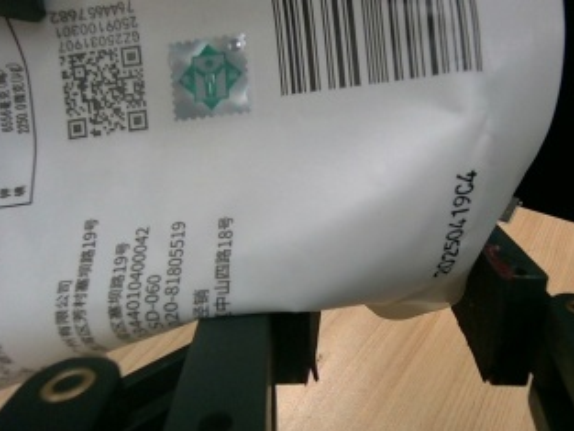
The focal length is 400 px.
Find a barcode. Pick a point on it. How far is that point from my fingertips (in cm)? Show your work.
Where the fingertips would meet: at (380, 246), depth ≈ 11.4 cm
Barcode: at (353, 43), depth ≈ 5.7 cm
Forward = object depth - fingertip depth = 5.7 - 11.4 = -5.7 cm
Right of the fingertips ≈ -0.9 cm
Down from the fingertips ≈ -3.3 cm
Total distance = √(forward² + right² + down²) = √((-5.7)² + (-0.9)² + (-3.3)²) = 6.6 cm
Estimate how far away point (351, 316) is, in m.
0.245
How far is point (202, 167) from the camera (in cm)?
5.9
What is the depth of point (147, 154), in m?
0.059
